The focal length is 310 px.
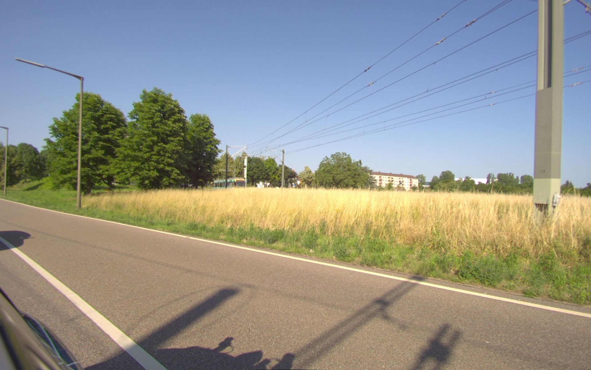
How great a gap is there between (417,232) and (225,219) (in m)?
6.75

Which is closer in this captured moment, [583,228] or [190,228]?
[583,228]

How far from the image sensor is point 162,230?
432 inches

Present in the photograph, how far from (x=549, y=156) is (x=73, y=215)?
2094 centimetres

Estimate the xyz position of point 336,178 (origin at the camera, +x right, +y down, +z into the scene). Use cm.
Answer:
(1170, -137, 7891)

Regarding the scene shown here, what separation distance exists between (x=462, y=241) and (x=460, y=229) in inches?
10.7

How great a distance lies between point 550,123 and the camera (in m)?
6.69

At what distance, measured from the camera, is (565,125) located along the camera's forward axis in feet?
22.0

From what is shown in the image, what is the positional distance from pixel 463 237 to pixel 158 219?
1269 cm

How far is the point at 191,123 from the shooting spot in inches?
1519

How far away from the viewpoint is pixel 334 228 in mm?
8308

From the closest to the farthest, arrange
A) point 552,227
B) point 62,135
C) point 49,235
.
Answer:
point 552,227 → point 49,235 → point 62,135

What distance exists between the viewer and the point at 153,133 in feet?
96.2

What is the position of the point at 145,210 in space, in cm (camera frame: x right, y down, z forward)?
(-751, 134, 1588)

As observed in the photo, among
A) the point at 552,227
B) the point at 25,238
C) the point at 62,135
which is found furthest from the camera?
the point at 62,135

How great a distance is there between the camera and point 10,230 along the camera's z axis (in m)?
11.1

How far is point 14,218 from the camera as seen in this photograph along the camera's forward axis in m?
15.5

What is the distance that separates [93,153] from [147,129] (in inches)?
270

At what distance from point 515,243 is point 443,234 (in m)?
1.23

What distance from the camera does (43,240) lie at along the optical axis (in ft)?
28.8

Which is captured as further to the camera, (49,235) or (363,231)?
(49,235)

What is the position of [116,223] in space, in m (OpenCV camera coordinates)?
(-7.68, 1.67, 13.55)

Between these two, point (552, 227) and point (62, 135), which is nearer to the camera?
point (552, 227)
